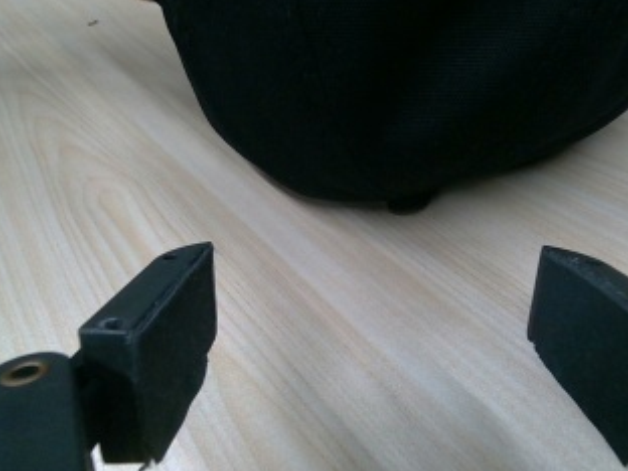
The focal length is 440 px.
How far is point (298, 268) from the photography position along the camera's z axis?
0.526 feet

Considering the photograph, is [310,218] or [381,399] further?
[310,218]

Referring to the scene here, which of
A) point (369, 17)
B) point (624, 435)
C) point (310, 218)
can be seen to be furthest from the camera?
point (310, 218)

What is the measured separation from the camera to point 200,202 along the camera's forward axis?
0.19 m

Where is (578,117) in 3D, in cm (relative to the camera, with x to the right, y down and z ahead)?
(8.9, -4.0, 14.4)

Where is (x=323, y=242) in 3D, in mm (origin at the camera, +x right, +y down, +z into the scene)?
(4, 3, 166)

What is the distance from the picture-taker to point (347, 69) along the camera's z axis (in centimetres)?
11.8

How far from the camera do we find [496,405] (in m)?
0.12

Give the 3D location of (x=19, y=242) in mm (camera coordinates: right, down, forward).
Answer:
(-128, 3, 194)

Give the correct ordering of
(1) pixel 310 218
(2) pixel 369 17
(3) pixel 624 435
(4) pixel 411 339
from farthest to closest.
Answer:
(1) pixel 310 218, (4) pixel 411 339, (2) pixel 369 17, (3) pixel 624 435

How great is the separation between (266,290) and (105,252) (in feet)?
0.24

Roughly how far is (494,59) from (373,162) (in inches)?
1.77

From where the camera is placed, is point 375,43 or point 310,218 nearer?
point 375,43

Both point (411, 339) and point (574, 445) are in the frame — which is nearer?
point (574, 445)

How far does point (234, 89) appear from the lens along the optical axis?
0.474 feet

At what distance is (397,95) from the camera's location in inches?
4.99

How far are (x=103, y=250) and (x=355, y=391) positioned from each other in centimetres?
11.9

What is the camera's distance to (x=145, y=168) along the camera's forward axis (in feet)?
0.70

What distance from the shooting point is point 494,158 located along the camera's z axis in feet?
0.49

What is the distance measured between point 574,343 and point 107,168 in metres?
0.21

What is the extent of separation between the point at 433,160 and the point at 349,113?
33mm

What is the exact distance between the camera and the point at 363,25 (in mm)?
111

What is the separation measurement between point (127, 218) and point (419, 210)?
12.4cm
